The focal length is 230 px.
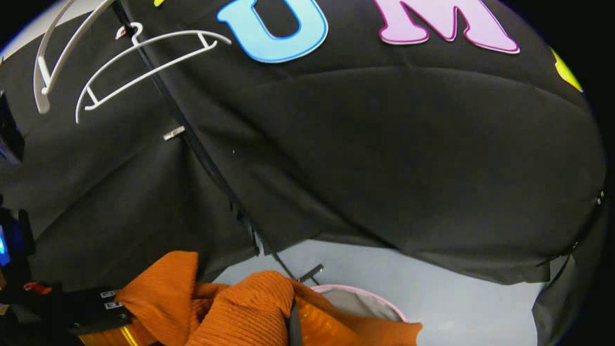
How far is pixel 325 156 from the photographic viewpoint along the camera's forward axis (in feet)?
2.414

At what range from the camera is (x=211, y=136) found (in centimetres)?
86.3

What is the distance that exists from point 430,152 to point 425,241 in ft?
1.544

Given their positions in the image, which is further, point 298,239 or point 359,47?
point 298,239

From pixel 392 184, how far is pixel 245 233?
0.900 meters

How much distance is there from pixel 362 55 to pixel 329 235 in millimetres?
1015

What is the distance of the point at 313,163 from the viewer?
0.779 m

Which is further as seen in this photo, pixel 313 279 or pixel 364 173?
pixel 313 279

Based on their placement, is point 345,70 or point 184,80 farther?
point 184,80

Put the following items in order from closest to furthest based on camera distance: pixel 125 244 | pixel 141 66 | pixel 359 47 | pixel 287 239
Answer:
pixel 359 47
pixel 141 66
pixel 125 244
pixel 287 239

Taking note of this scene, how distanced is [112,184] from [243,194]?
0.661 metres

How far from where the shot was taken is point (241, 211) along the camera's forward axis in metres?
1.087

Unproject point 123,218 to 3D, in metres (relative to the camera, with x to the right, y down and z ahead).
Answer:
(-0.888, 0.221, 0.789)

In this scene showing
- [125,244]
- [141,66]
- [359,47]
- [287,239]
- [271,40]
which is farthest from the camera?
[287,239]

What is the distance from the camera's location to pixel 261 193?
105.5cm

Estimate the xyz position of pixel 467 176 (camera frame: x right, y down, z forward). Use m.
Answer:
(0.450, -0.009, 0.507)

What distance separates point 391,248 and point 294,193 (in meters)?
0.610

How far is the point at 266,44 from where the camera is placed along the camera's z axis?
1.694ft

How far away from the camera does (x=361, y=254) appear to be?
3.597 ft

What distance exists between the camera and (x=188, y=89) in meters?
0.739

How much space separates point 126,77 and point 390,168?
1.074 metres

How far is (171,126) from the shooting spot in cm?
80.1

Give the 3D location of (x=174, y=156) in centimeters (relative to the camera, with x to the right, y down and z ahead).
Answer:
(-57.9, -9.9, 86.0)
